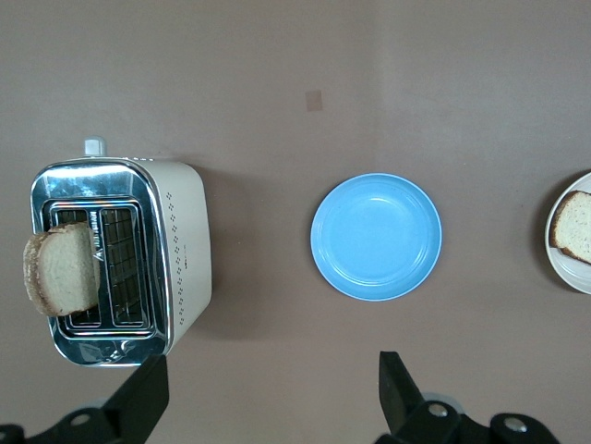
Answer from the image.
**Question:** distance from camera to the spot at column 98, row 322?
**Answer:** Approx. 0.42 m

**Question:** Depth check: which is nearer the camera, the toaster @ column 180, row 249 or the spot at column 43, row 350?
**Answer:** The toaster @ column 180, row 249

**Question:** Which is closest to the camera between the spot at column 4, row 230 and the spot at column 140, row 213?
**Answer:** The spot at column 140, row 213

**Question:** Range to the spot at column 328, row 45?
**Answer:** Approx. 0.53 m

